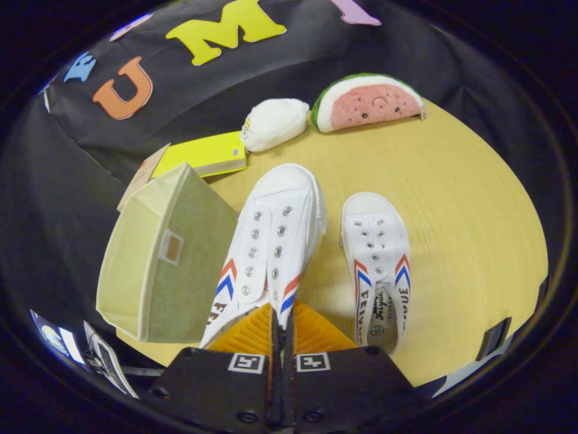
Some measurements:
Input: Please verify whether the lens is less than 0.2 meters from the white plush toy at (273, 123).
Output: No.
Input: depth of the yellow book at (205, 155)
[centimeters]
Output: 45.5 centimeters.
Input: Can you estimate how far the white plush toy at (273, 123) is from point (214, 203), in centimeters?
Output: 25.7 centimeters.
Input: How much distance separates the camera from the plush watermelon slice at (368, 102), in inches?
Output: 13.0 inches.
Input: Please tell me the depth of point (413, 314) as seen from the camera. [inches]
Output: 7.2 inches.
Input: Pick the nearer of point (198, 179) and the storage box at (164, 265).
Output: The storage box at (164, 265).
